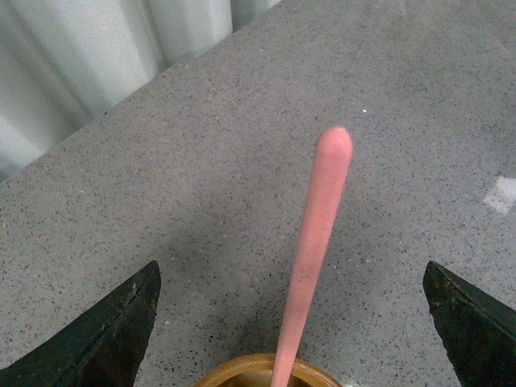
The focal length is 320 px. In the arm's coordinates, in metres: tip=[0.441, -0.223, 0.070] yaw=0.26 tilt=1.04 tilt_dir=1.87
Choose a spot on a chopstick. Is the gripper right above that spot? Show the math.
Chopstick: pixel (316, 234)
Where the gripper would land: (283, 269)
Gap right in the image: about 0.009 m
Gap up in the image: about 0.001 m
Image right, in the arm's axes = (cos(yaw), sin(yaw)) = (cos(0.26), sin(0.26)) = (0.966, 0.257)
Image up, in the arm's axes = (-sin(yaw), cos(yaw)) = (-0.257, 0.966)
Move = gap right * image right + gap up * image up = 0.009 * (0.966, 0.257) + 0.001 * (-0.257, 0.966) = (0.008, 0.003) m
Goal = tip + move = (0.441, -0.223) + (0.008, 0.003) = (0.449, -0.220) m
Length of the move = sqrt(0.008^2 + 0.003^2) = 0.009 m
Lined up (within 0.02 m)? 0.009 < 0.02, so yes
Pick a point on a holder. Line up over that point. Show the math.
Holder: pixel (235, 372)
Where the gripper would land: (283, 269)
Gap right in the image: about -0.019 m
Gap up in the image: about -0.028 m
Image right, in the arm's axes = (cos(yaw), sin(yaw)) = (cos(0.26), sin(0.26)) = (0.966, 0.257)
Image up, in the arm's axes = (-sin(yaw), cos(yaw)) = (-0.257, 0.966)
Move = gap right * image right + gap up * image up = -0.019 * (0.966, 0.257) + (-0.028) * (-0.257, 0.966) = (-0.011, -0.032) m
Goal = tip + move = (0.441, -0.223) + (-0.011, -0.032) = (0.430, -0.255) m
Length of the move = sqrt((-0.011)^2 + (-0.032)^2) = 0.034 m
Lined up to begin with (within 0.02 m)? 0.034 >= 0.02, so no
